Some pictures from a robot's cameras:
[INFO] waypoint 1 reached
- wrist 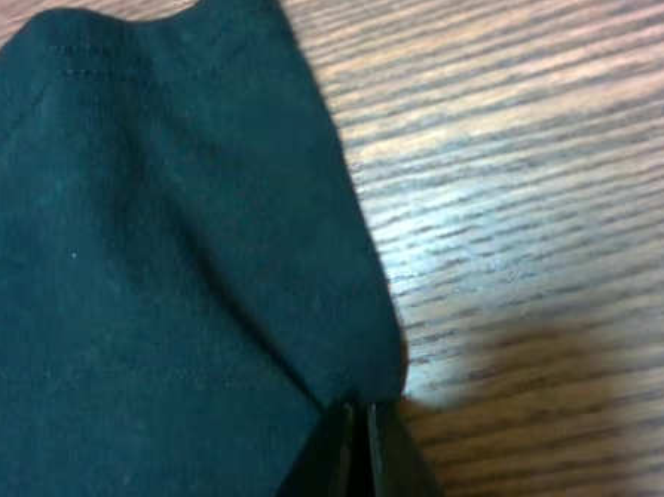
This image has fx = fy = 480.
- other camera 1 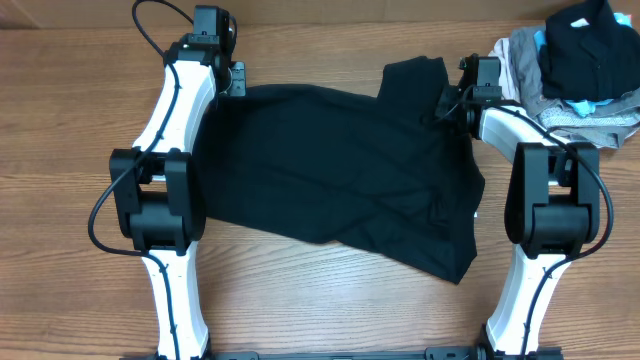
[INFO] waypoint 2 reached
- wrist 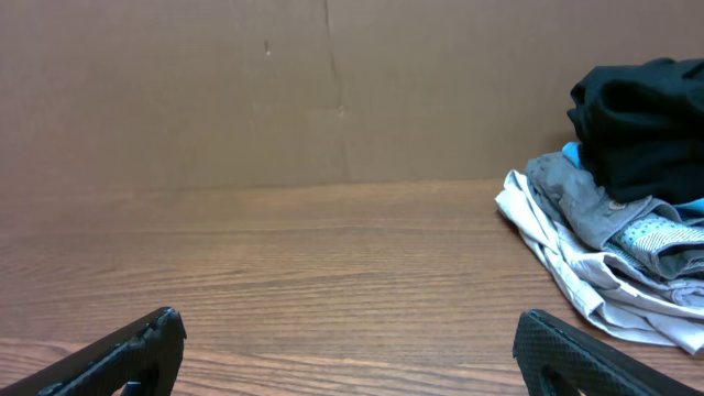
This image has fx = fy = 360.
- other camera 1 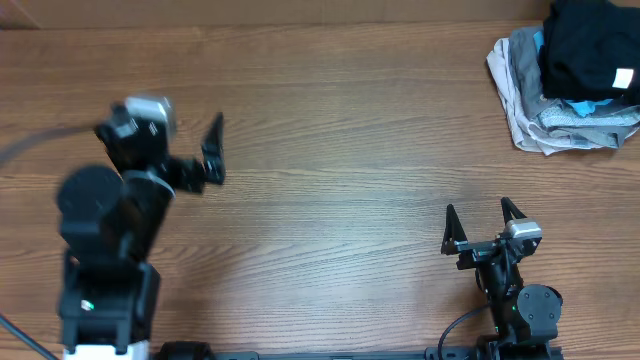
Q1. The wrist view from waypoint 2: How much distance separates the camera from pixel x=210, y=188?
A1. It's roughly 69.2 cm from the lens.

